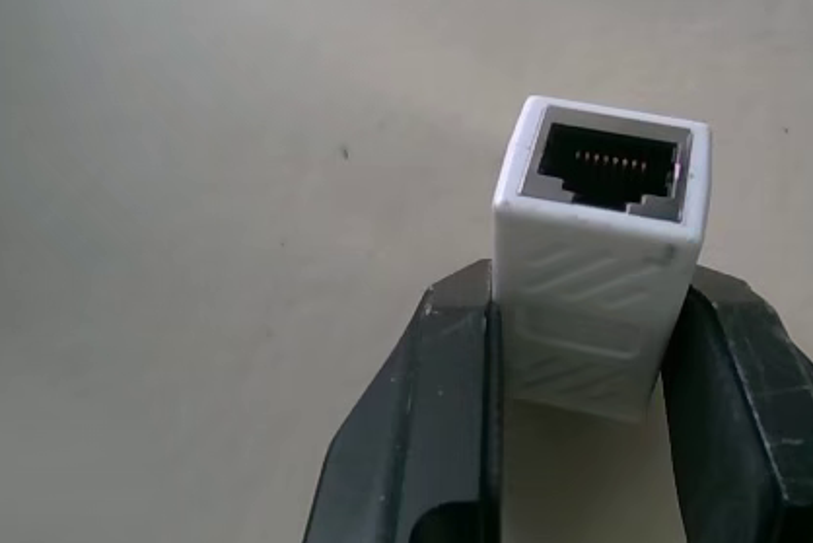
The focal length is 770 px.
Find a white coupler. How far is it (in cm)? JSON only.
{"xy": [596, 265], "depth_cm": 7.9}
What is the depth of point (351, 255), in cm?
11.0
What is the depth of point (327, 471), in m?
0.065
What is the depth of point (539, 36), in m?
0.129
